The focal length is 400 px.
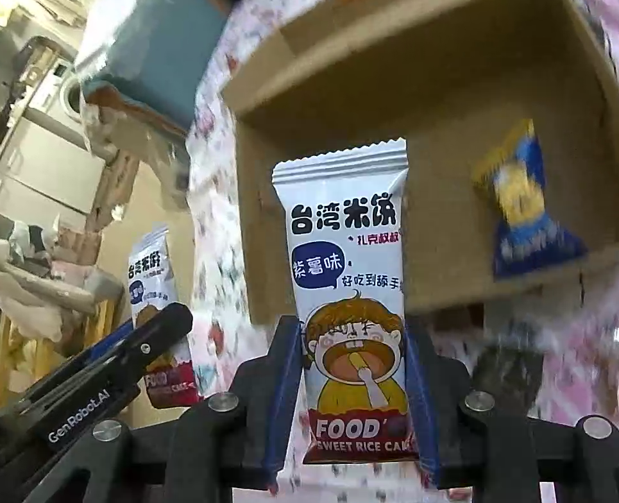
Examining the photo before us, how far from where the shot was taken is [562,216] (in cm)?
24.7

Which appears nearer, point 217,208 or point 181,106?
point 217,208

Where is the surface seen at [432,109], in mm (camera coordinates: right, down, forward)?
(108, -127, 324)

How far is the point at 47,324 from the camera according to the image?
1322mm

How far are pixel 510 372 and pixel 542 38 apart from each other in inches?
9.99

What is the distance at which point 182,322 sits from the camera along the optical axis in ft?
0.68

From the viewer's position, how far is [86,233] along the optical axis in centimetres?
219.9

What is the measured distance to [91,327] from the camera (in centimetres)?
150.1

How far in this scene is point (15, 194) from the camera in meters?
1.99

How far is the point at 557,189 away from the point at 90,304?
5.624ft

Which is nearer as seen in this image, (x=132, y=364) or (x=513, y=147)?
(x=132, y=364)

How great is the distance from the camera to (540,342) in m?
0.24

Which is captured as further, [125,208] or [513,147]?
[125,208]

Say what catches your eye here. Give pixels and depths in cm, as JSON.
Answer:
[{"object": "matching rice cake packet", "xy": [342, 212], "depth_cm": 11.4}, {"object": "open cardboard box", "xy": [432, 58], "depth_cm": 26.8}]

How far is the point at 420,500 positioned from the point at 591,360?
0.528 ft

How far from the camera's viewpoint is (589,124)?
0.24 meters

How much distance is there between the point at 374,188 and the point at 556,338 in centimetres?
21.3

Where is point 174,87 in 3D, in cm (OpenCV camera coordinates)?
(-24.7, -28.6, 63.6)
